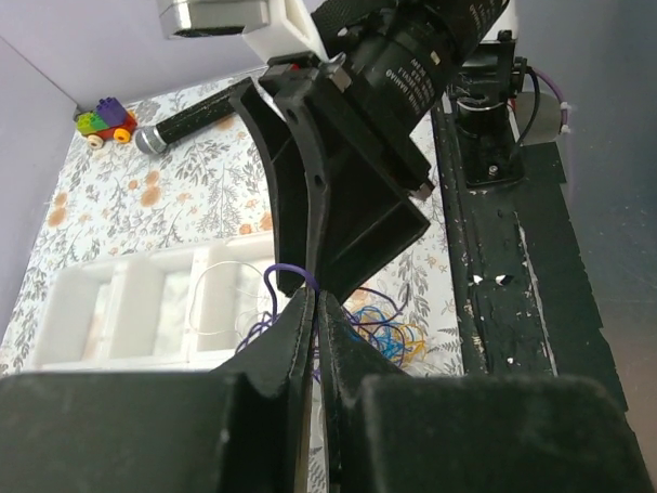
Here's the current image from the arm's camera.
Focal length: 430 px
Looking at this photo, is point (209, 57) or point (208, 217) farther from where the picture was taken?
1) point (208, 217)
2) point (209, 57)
2
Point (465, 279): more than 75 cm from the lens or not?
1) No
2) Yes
1
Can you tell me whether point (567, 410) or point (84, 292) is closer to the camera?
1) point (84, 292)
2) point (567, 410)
2
